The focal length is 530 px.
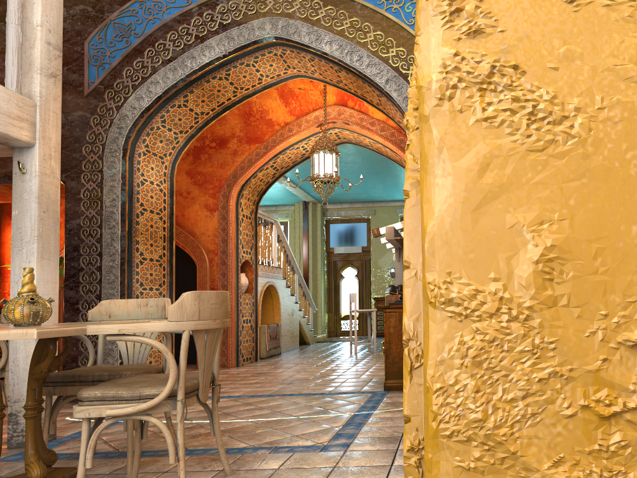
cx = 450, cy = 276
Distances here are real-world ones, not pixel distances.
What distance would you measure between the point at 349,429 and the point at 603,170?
4291mm

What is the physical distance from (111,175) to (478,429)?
7318mm

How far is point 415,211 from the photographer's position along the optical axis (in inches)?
28.3

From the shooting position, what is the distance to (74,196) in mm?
6544

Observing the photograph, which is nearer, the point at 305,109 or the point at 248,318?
the point at 305,109

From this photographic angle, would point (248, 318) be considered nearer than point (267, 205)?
Yes

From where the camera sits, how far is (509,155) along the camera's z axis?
608 millimetres

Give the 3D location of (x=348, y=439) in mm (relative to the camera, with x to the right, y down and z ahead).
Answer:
(-753, 1283, 4181)

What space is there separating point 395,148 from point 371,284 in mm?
8535

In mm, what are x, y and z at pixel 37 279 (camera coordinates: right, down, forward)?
(-3367, 18, 4359)

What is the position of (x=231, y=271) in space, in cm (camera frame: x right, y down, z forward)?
(-390, -10, 961)

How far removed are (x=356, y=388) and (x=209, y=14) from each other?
16.6 feet

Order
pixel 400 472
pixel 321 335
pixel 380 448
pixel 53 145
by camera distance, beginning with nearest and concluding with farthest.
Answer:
pixel 400 472
pixel 380 448
pixel 53 145
pixel 321 335

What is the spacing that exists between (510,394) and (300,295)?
555 inches

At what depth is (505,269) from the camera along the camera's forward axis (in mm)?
602

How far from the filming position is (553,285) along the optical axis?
0.60m

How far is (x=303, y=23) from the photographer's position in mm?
6490

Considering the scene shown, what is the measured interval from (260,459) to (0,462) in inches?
77.8

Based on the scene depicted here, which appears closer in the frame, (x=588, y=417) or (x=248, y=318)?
(x=588, y=417)

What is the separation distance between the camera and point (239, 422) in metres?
4.96

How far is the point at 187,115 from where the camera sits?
23.5ft

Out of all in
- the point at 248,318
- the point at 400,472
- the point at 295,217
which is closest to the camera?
the point at 400,472

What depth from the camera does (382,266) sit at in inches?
688
